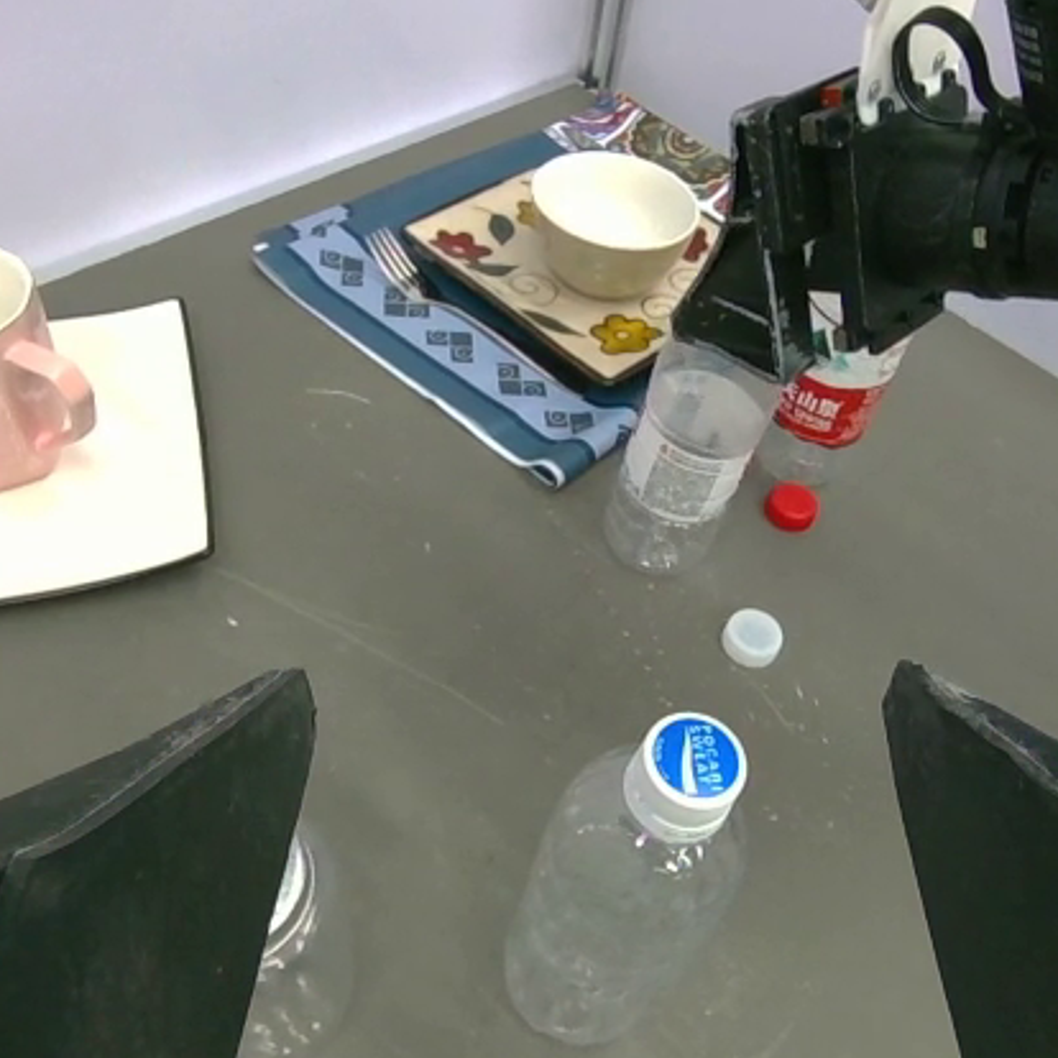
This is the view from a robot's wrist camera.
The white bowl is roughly 0.114 metres across.
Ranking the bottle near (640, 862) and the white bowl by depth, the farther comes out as the white bowl.
